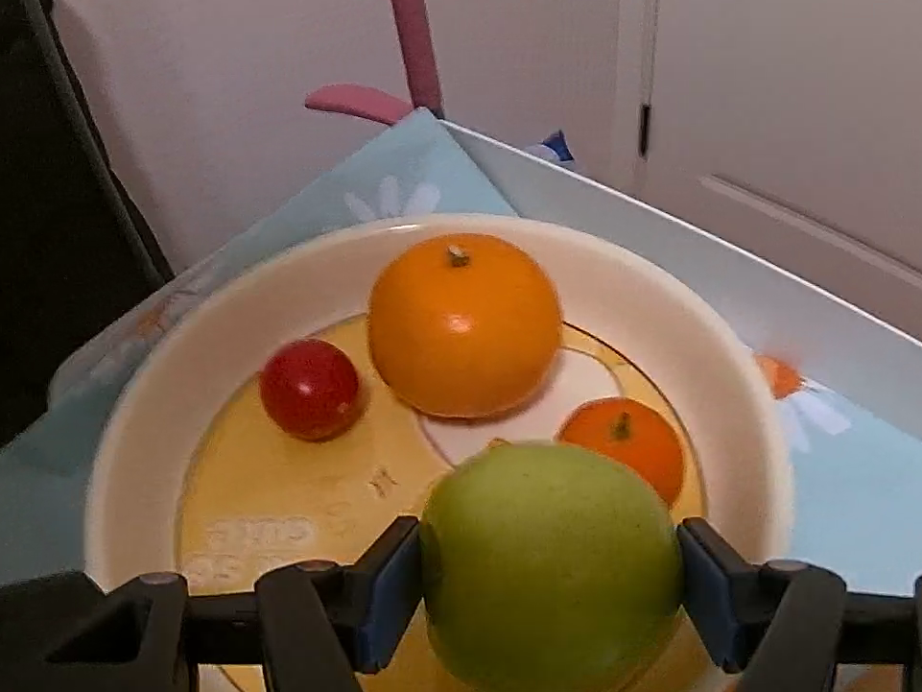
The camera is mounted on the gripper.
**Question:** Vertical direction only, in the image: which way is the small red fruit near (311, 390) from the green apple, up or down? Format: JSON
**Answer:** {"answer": "up"}

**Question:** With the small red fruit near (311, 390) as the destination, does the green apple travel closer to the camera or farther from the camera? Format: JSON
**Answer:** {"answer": "farther"}

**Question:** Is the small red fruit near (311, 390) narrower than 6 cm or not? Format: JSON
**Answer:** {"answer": true}

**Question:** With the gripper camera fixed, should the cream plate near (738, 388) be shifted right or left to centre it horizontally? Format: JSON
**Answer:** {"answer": "left"}

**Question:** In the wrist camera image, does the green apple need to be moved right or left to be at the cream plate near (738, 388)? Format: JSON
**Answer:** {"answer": "right"}

